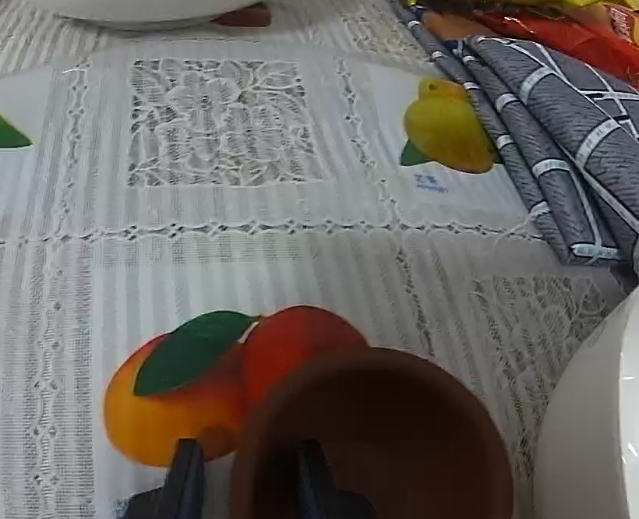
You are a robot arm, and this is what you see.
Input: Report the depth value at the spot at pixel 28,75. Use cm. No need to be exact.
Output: about 19 centimeters
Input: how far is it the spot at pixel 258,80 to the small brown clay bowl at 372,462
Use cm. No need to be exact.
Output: about 17 centimeters
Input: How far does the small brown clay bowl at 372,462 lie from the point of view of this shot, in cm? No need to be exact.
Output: about 13 centimeters
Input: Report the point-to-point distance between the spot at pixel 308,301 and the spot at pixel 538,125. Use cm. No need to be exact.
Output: about 15 centimeters
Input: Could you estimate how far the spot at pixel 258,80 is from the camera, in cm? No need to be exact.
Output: about 22 centimeters
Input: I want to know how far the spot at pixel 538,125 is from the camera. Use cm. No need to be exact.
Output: about 21 centimeters
